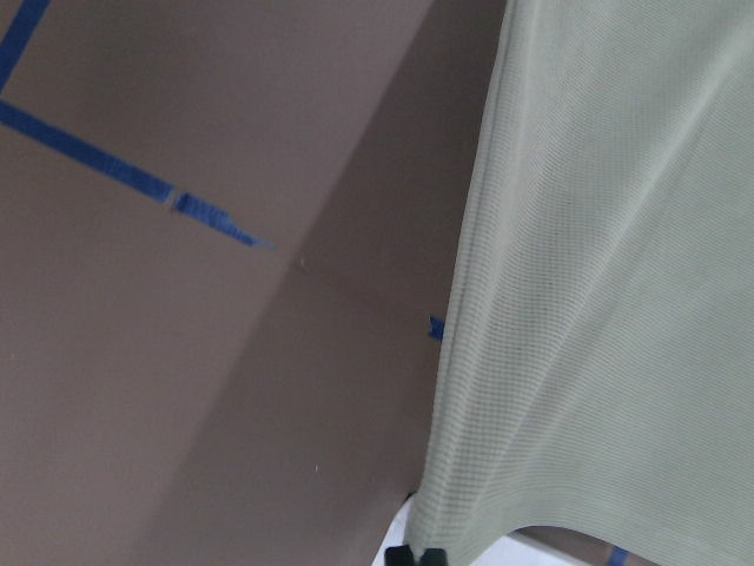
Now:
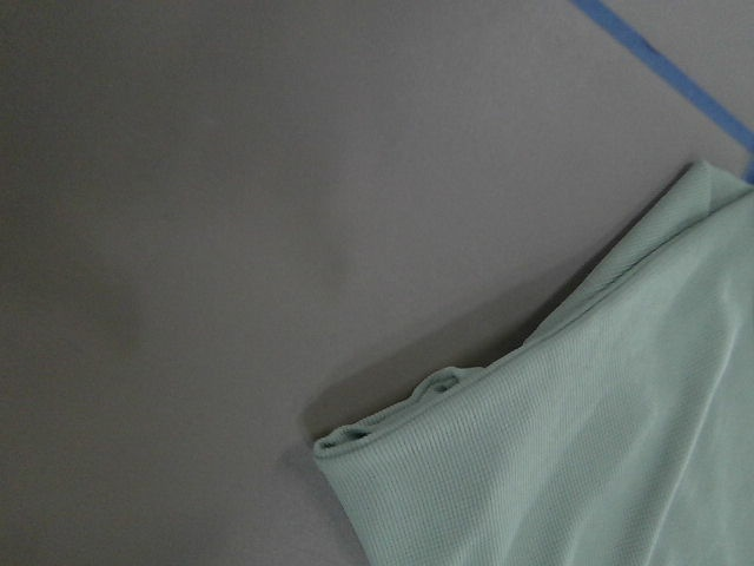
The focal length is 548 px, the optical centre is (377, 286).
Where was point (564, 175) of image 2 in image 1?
out of view
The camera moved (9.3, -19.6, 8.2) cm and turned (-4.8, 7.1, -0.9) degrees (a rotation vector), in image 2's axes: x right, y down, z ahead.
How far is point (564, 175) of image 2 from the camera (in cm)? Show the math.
Match in image 1: out of view, so can't triangulate
Depth ≈ 22.0 cm
